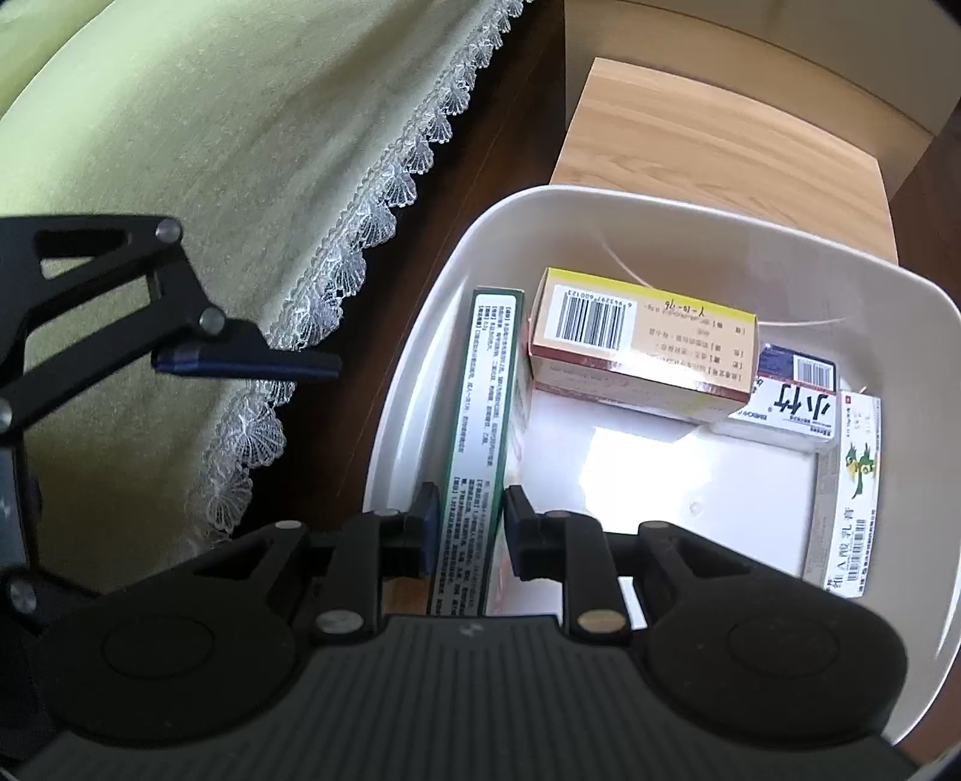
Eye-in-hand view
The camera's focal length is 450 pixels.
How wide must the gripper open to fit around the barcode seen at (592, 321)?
around 1.1 inches
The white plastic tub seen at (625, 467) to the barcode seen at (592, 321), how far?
around 3.9 inches
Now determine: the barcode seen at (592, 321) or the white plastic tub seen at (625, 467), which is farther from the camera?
the white plastic tub
